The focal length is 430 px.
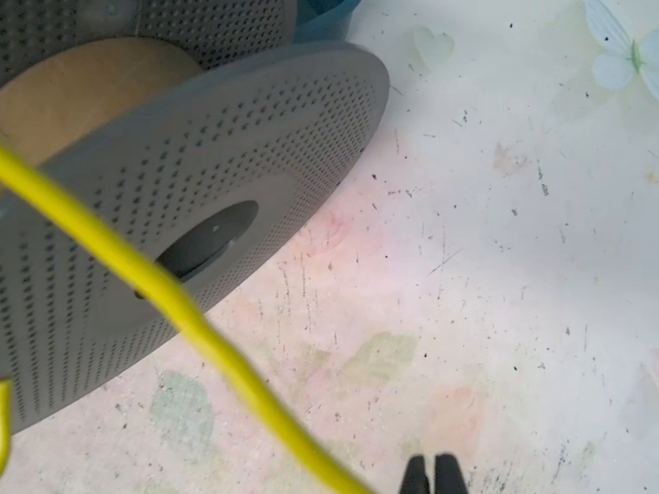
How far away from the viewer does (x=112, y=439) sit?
275 mm

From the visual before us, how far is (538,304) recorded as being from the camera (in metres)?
0.292

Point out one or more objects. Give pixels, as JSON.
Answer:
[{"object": "cables", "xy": [201, 326]}]

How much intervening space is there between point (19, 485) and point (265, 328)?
5.43 inches

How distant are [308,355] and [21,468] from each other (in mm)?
152

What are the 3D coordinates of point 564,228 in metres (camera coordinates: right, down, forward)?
(0.181, -0.013, 0.301)

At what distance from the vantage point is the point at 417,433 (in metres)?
0.277

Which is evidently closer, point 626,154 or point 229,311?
point 229,311

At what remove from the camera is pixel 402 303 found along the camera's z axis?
289mm

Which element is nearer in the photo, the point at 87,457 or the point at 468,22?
the point at 87,457

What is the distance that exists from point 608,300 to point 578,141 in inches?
4.76

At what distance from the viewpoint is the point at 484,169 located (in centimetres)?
30.6

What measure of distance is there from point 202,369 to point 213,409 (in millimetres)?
22

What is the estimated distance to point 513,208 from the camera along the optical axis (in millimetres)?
303

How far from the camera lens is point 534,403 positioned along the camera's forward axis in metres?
0.281

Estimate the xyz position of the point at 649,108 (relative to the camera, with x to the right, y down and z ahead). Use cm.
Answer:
(27.7, -11.3, 32.1)

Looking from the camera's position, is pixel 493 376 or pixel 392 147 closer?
pixel 493 376

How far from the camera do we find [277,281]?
28.9 centimetres
